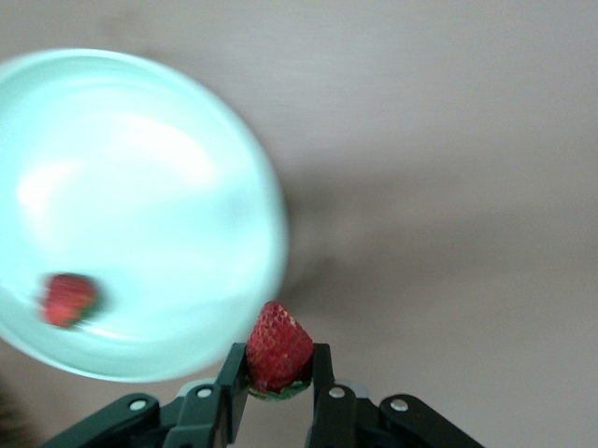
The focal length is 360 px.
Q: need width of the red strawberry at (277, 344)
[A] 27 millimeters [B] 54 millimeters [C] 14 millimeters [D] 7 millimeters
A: [A]
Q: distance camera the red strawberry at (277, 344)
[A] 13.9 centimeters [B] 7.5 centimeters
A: [A]
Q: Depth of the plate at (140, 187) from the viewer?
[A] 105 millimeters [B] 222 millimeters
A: [B]
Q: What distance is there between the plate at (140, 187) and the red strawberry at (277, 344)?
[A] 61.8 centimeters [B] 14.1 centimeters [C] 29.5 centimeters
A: [B]
